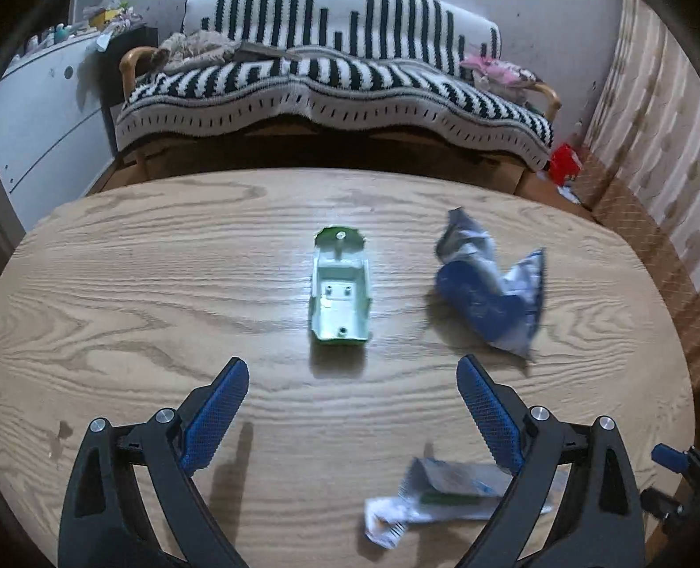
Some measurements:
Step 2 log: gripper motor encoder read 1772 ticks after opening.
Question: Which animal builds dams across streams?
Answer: The beaver

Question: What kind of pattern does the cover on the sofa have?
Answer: It has a pattern of dark and white stripes.

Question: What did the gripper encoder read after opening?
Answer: The gripper encoder read 1772 ticks.

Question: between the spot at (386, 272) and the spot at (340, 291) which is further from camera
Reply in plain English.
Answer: My answer is the spot at (386, 272).

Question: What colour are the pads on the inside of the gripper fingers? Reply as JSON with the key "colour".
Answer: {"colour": "blue"}

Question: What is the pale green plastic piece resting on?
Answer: It's resting on the wooden table, between the two gripper fingers and the sofa side.

